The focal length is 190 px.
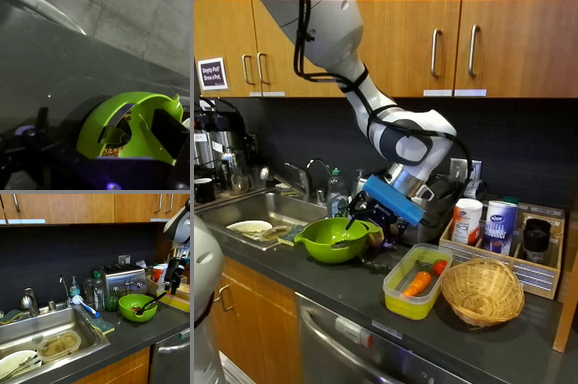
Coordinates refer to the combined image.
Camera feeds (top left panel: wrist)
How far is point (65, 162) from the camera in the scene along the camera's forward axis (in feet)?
0.274

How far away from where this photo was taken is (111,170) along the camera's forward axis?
0.285ft

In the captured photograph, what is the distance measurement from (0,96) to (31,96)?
0.136ft

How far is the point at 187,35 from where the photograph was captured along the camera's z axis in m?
2.276

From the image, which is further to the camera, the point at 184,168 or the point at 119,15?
the point at 119,15

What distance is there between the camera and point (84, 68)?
0.980 feet

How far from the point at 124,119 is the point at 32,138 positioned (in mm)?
265

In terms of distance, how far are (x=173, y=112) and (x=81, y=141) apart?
0.170 metres

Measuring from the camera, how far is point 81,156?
90 mm

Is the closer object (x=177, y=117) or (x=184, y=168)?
(x=184, y=168)

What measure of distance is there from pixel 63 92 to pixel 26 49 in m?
0.082

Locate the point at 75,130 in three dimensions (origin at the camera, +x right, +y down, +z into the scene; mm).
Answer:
(-32, 59, 318)

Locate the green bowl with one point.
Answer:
[90, 134]

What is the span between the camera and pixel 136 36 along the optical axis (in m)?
1.746

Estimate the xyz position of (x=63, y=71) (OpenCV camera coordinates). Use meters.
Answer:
(-0.046, -0.034, 0.276)

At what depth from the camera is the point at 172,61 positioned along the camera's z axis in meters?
2.211

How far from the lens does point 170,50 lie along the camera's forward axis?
213.6cm

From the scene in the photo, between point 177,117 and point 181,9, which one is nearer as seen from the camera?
point 177,117
